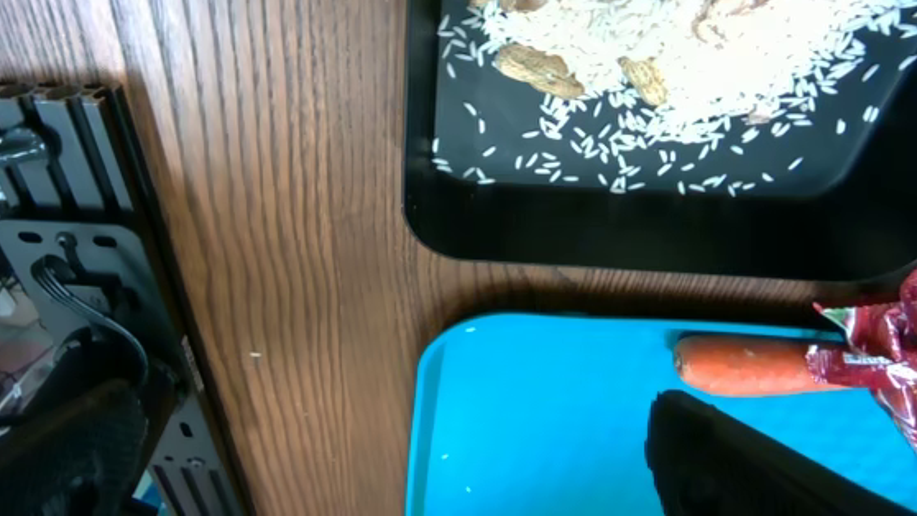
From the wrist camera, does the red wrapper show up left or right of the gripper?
Right.
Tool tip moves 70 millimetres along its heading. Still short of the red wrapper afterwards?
Yes.
